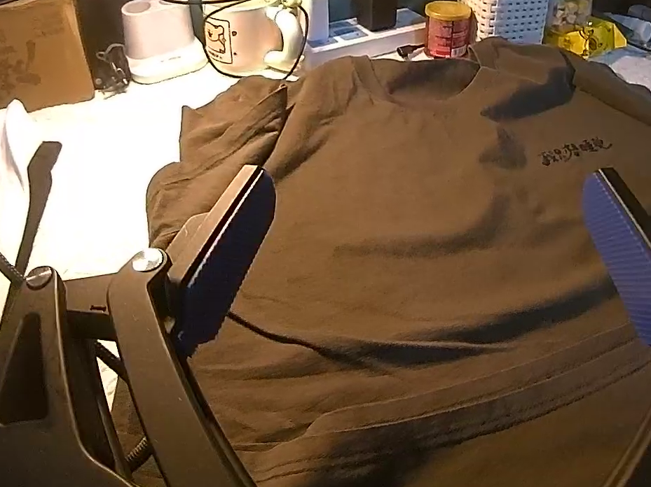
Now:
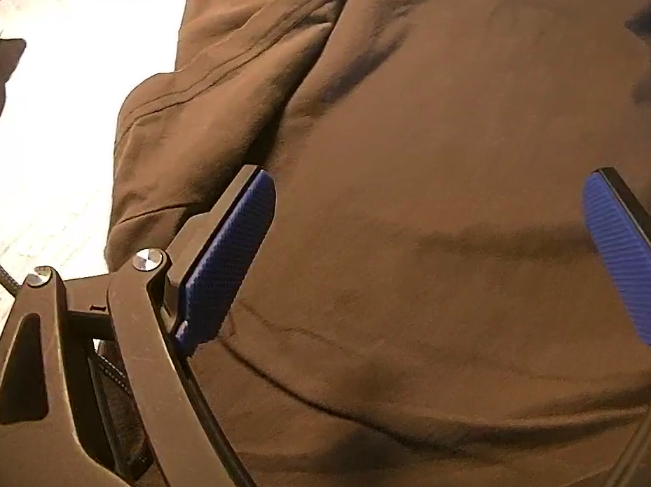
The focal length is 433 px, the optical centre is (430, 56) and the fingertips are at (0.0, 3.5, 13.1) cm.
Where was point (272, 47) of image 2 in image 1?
[242, 147]
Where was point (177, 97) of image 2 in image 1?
[185, 176]
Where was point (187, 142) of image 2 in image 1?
[196, 199]
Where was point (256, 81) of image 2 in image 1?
[235, 165]
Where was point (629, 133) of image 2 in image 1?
[480, 182]
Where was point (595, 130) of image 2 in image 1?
[461, 182]
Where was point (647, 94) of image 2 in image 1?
[501, 157]
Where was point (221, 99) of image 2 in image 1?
[214, 176]
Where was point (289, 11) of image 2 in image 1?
[251, 125]
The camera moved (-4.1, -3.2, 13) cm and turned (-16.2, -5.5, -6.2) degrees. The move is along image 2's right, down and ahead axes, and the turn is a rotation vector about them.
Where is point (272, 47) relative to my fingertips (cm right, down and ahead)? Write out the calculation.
In image 1: (242, 147)
Lens distortion: too large to triangulate
Depth ≈ 21.9 cm
Right of the camera ≈ -8.4 cm
Down from the camera ≈ -0.5 cm
From the fingertips = (right, down, depth) − fingertips = (-8.4, -0.5, 21.9) − (0.0, 3.5, 13.1) = (-8.4, -4.0, 8.8) cm
Is that point where the fingertips would close? no
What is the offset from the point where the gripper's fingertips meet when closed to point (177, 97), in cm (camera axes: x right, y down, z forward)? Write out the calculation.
In image 1: (185, 176)
Lens distortion: too large to triangulate
Depth ≈ 18.0 cm
Right of the camera ≈ -12.1 cm
Down from the camera ≈ 1.9 cm
From the fingertips = (right, down, depth) − fingertips = (-12.1, 1.9, 18.0) − (0.0, 3.5, 13.1) = (-12.1, -1.6, 4.9) cm
Is that point where the fingertips would close? no
